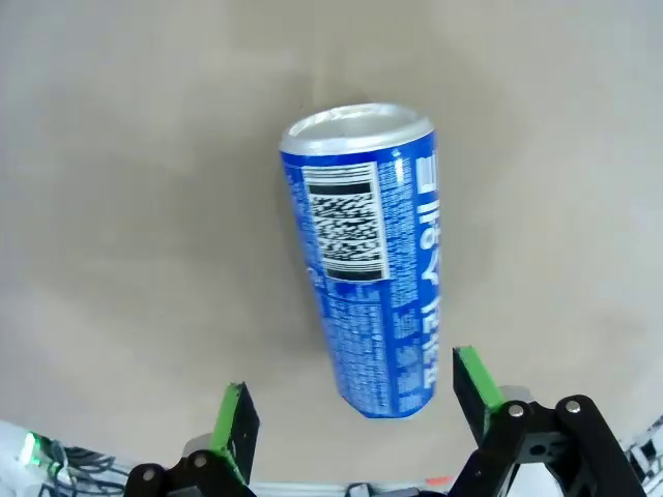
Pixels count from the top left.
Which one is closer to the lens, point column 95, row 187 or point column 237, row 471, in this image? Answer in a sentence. Point column 237, row 471 is closer to the camera.
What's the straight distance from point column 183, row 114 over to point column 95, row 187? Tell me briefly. Approximately 0.057 m.
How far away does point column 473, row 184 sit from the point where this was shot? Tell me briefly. About 0.169 m from the camera.
